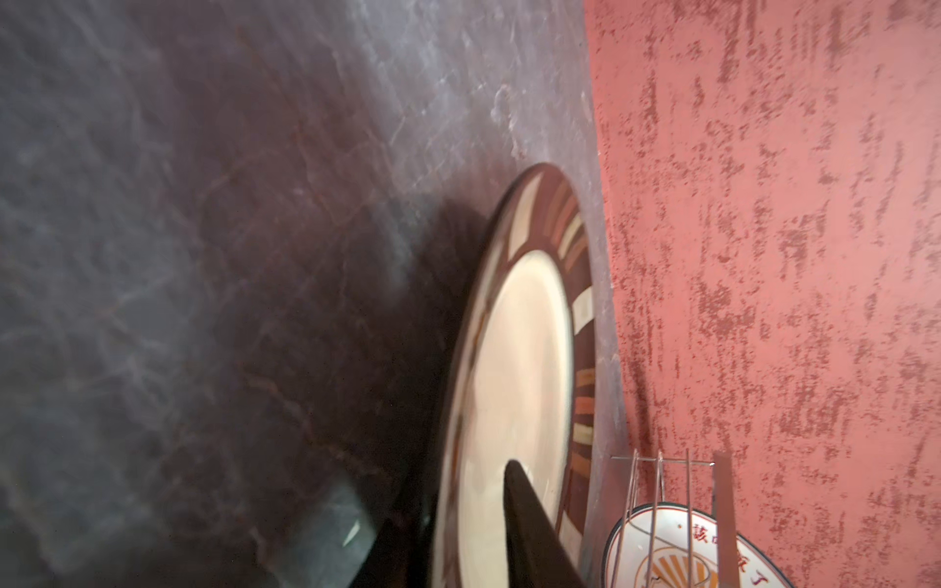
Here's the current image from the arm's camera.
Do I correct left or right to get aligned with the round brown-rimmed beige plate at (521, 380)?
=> right
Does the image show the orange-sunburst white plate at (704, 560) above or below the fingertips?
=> below
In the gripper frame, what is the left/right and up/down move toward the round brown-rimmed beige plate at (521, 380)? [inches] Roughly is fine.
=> right 1 in, down 1 in
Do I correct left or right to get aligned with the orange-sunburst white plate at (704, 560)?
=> right
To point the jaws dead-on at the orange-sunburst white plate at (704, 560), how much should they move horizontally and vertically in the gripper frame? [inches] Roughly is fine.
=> right 9 in, down 11 in
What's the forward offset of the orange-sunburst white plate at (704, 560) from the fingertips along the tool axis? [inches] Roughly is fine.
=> about 4 in
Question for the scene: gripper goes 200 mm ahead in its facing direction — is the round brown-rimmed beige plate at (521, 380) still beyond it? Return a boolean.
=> false
